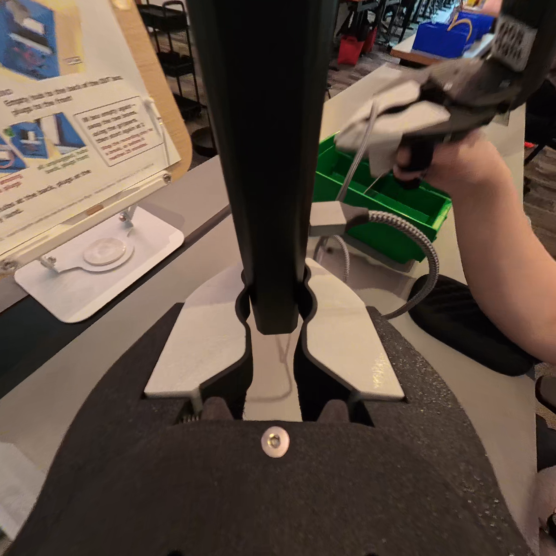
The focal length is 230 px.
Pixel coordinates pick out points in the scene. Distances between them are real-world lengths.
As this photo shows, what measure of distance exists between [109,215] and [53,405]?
9.27 inches

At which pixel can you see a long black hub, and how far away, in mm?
[264,150], 50 mm

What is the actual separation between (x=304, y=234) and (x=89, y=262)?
17.45 inches

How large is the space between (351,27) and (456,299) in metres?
4.981

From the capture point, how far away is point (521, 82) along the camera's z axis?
0.645ft

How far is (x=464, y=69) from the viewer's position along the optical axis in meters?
0.212

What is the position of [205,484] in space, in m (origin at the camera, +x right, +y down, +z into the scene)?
(-0.013, 0.038, 0.043)

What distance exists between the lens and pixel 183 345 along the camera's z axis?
75 millimetres

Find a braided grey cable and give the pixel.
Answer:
(421, 237)

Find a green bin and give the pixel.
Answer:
[389,231]

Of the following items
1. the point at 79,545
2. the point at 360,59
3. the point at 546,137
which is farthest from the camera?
the point at 360,59

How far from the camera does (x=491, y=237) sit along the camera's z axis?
0.995 feet

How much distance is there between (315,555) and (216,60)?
0.263 ft

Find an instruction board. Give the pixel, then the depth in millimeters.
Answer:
[75,120], 244 millimeters

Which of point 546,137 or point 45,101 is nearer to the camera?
point 45,101

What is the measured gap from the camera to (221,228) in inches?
18.53

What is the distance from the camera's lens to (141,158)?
0.988 ft

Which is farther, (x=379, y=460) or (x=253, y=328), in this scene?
(x=253, y=328)

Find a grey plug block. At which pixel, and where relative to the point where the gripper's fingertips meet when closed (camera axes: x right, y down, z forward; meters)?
[327, 218], offset (0.028, -0.024, -0.018)

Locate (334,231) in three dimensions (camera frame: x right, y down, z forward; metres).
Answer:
(0.031, -0.026, 0.130)

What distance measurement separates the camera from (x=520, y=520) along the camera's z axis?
0.253m

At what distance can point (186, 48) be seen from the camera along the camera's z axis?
3.569 m
